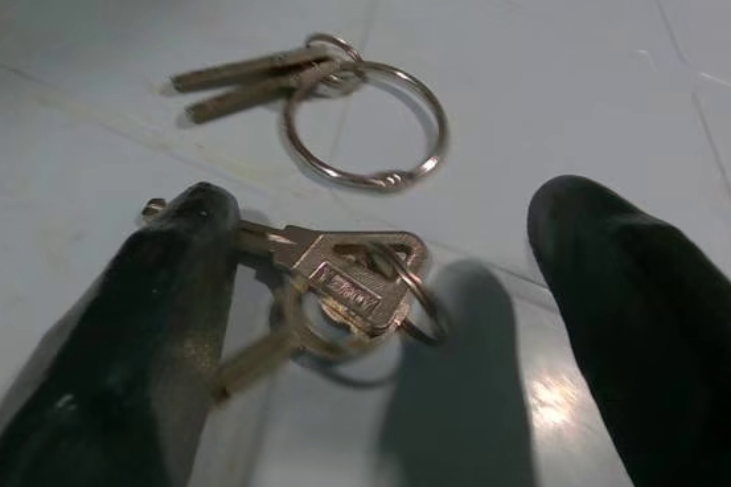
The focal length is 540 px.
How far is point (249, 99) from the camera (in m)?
0.137
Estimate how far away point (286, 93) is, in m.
0.141
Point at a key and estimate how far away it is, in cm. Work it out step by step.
Position in the image: (269, 65)
Edges: (173, 86), (328, 53)
Apparent span = sqrt((328 - 173)**2 + (86 - 53)**2) = 158 px
Real span ~ 4.1 cm
Distance = focal length * real span / apparent span = 540 * 4.1 / 158 = 14.0 cm
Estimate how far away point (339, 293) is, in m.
0.105
